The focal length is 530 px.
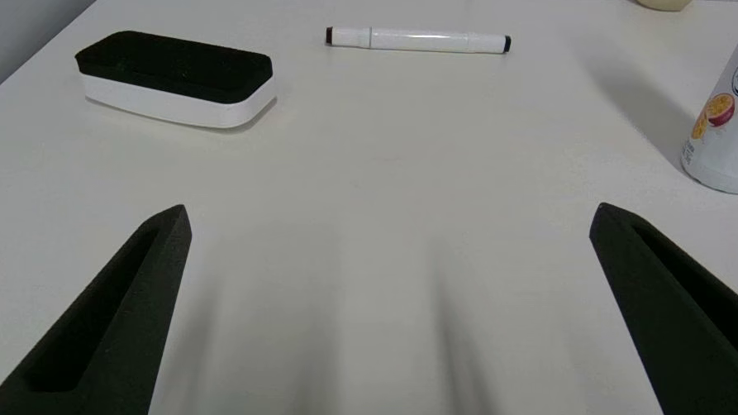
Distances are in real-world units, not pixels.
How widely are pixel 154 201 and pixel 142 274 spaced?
20.3 cm

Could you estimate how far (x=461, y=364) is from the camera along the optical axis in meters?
0.21

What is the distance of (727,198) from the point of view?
0.31 metres

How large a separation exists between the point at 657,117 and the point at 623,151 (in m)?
0.06

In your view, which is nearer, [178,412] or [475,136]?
[178,412]

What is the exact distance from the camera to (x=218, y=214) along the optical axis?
27.6cm

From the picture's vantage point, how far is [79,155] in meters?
0.31

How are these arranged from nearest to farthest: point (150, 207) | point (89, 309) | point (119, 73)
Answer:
point (89, 309), point (150, 207), point (119, 73)

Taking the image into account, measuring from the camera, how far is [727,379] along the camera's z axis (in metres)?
0.08

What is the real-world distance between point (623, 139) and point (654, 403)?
0.680ft

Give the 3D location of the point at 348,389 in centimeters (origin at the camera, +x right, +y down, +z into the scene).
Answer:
(-0.8, 6.9, 19.8)

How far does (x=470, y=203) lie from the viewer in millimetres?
294

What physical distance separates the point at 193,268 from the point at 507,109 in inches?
9.68

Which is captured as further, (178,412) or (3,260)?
(3,260)

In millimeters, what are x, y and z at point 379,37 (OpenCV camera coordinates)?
(8, -139, 450)

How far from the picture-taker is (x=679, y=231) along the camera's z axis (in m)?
0.28

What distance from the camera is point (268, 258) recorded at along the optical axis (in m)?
0.25

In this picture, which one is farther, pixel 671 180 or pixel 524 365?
pixel 671 180

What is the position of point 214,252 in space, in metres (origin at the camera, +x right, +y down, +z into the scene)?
(-0.074, 0.022, 0.254)

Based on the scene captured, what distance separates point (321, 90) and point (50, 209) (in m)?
0.20

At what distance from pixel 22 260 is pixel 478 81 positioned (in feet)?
1.06

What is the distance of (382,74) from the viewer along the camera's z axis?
41.9cm

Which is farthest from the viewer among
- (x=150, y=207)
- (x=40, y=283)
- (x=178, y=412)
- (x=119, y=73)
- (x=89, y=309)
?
(x=119, y=73)
